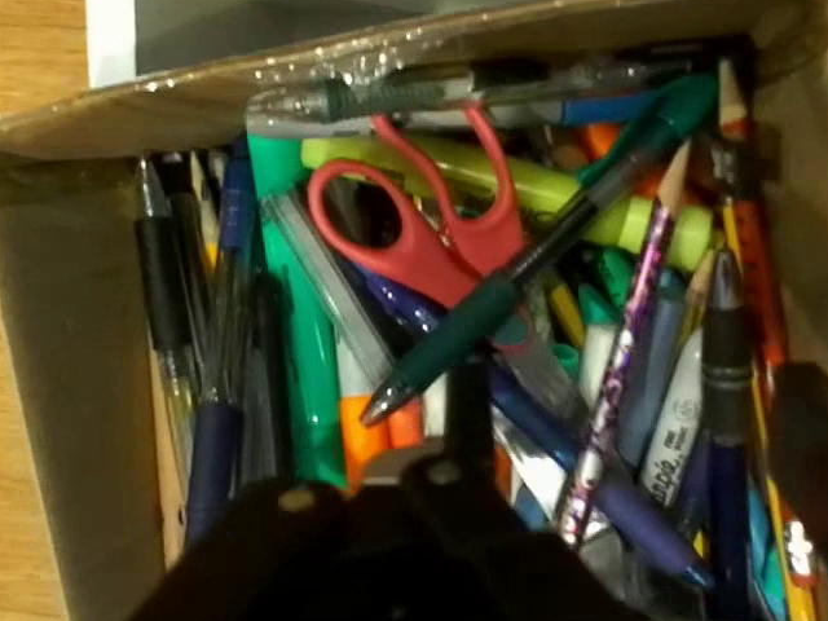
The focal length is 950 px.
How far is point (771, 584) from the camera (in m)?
0.245
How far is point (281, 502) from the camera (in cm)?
11.5
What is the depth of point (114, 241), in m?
0.274
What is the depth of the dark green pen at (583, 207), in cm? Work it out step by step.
Physical size ≈ 12.9 cm
Endpoints: (374, 423), (711, 77)
Apparent size = sqrt((711 - 374)^2 + (423 - 77)^2) = 483 px
Distance = focal length * physical size / apparent size = 950 * 12.9 / 483 = 25.4 cm
